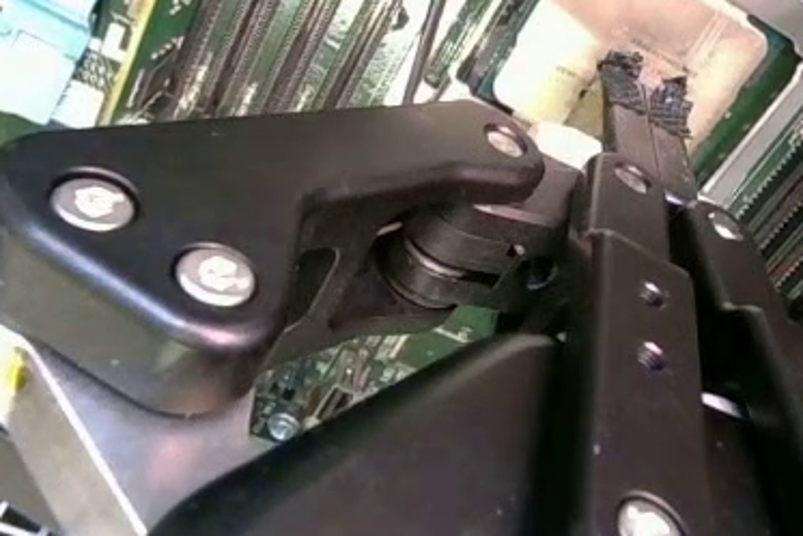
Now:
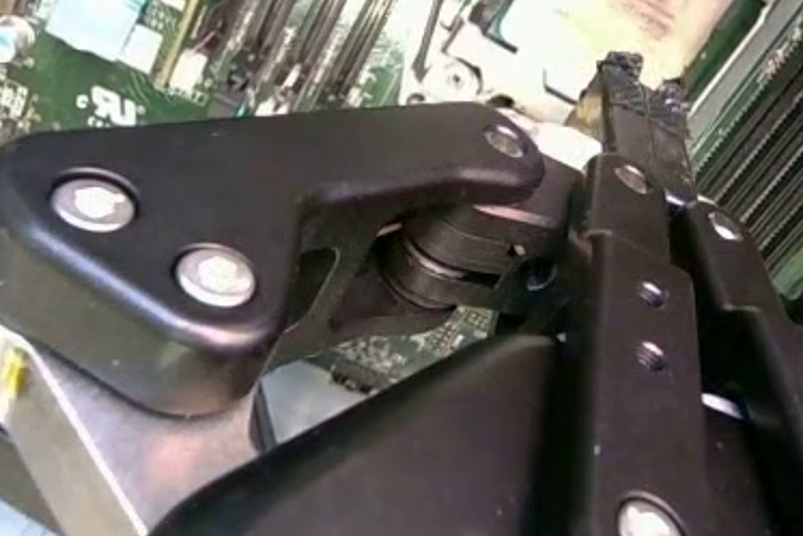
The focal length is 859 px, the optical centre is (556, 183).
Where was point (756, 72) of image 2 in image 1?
[788, 132]
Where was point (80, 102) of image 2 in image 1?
hidden
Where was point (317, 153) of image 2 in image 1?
on the gripper
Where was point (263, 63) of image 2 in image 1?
hidden
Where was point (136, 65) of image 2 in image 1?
[75, 125]
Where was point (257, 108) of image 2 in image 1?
hidden
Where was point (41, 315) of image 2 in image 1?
on the gripper
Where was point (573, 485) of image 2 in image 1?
on the gripper
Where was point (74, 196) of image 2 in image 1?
on the gripper
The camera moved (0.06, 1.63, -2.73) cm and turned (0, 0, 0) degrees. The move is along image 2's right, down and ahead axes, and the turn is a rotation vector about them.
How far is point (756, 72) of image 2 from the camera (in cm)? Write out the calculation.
In image 1: (788, 132)
Lens distortion: small
Without the rotation = (788, 132) rotated by (0, 0, 0) degrees = (788, 132)
Parallax in y = 132 − 72 = 60 px
Pixels from centre = 132 − 183 = -51 px
Depth = (focal length × move down − pixels from centre × move ahead) / parallax = (859 × 1.63 − (-51) × (-2.73)) / 60 = (1400.17 − 139.23) / 60 = 1260.94 / 60 = 21.0 cm
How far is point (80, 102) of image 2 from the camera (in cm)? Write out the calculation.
In image 1: hidden, so can't triangulate
Estimated depth ≈ 21.1 cm
